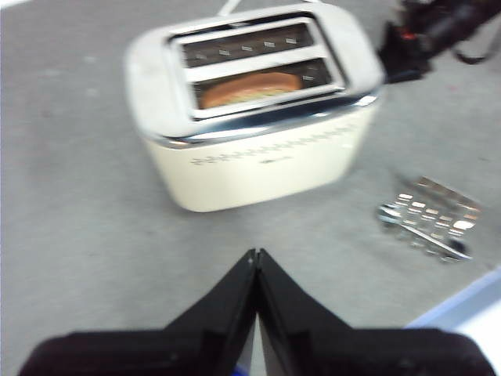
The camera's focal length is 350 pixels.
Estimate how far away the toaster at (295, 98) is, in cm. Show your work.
Actual span ≈ 23.5 cm
Edges: (138, 128), (383, 82)
Span in the image = √((383 − 138)² + (128 − 82)²) = 249 px
Distance from the camera = focal length × actual span ÷ span in the image = 350 × 23.5 ÷ 249 = 33.0 cm
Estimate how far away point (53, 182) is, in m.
0.498
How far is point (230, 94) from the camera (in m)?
0.330
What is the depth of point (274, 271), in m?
0.109
